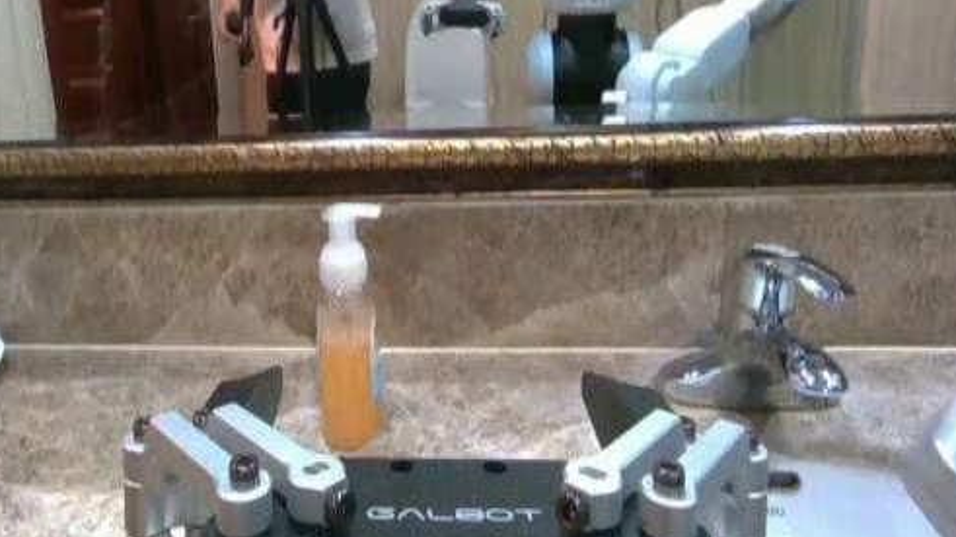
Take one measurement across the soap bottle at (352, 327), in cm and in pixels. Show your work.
True size ≈ 4.5 cm
Opposite edges: (317, 328), (372, 327)
Size in the image = √((372 - 317)² + (328 - 327)²) = 55 px
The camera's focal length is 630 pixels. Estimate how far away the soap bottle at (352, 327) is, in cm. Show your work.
Distance from the camera = focal length × true size / size in the image = 630 × 4.5 / 55 = 51.5 cm
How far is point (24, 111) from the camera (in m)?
1.150
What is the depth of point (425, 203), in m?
0.609
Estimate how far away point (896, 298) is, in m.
0.574
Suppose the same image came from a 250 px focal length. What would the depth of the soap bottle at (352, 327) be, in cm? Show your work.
Distance from the camera = focal length × true size / size in the image = 250 × 4.5 / 55 = 20.5 cm
